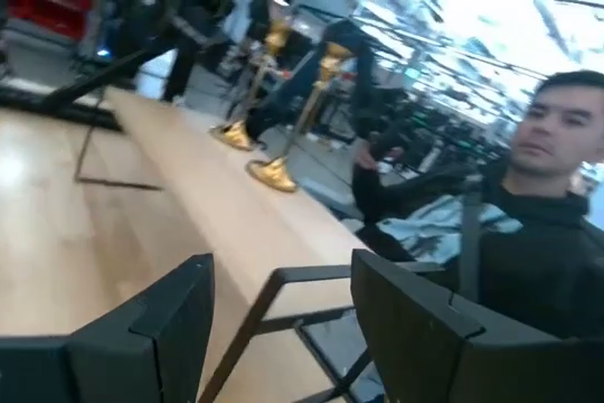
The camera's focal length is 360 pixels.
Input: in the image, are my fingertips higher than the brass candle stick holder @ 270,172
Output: No.
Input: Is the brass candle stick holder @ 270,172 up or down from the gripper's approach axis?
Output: Down.
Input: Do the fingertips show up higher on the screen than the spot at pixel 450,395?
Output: Yes.
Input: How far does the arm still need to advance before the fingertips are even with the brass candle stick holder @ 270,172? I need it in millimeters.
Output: About 314 mm.
